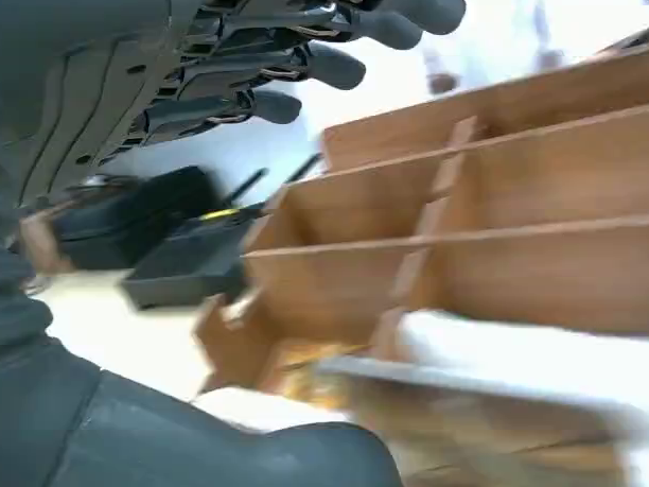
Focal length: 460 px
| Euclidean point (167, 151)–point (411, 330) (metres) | 0.823 |
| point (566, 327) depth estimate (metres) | 0.154 |
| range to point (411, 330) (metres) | 0.154 |
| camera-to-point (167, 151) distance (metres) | 0.882 |
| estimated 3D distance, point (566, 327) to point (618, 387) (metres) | 0.041 |
